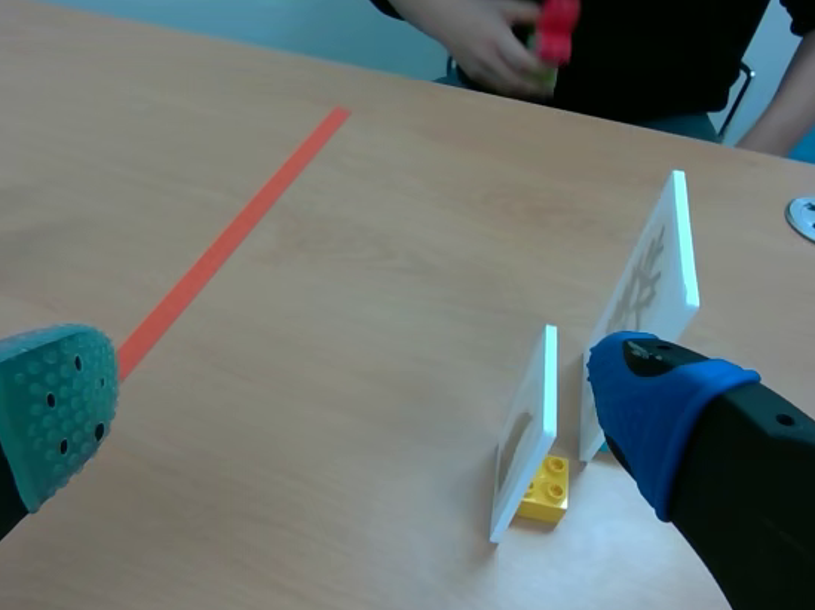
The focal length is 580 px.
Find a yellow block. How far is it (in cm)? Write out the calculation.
Location: (545, 497)
Endpoints: (537, 520), (565, 458)
Size in pixels = √((565 - 537)² + (520 - 458)²) = 68 px
Actual size ≈ 3.8 cm
Depth = focal length · actual size / size in pixels = 580 · 3.8 / 68 = 32.4 cm
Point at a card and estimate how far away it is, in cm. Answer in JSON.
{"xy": [655, 300], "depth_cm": 27.2}
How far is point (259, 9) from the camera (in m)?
1.05
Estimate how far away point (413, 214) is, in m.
0.50
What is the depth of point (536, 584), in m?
0.31
